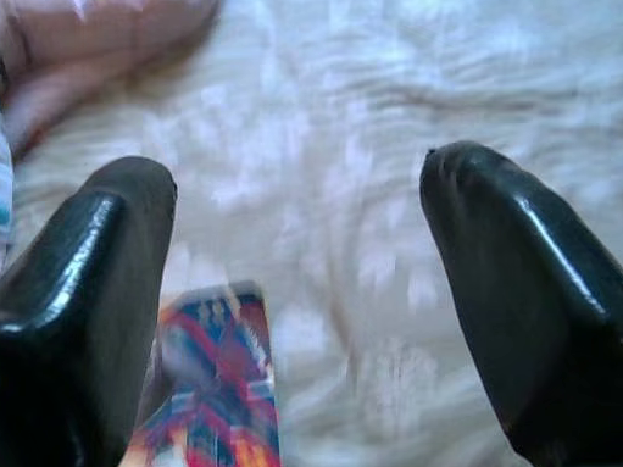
closest to cam between pixel (132, 28) and the book at (215, 400)? Answer in JSON.
=> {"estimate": "book at (215, 400)"}
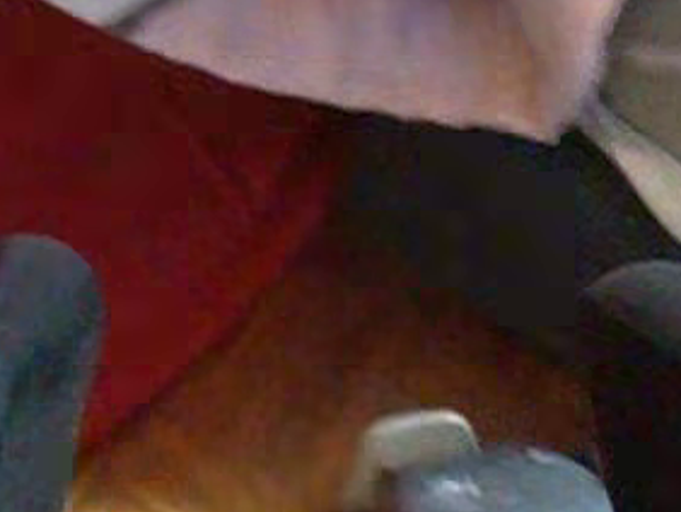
closest to cam between pixel (522, 49) and pixel (274, 324)? Answer in JSON.
=> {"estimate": "pixel (522, 49)"}
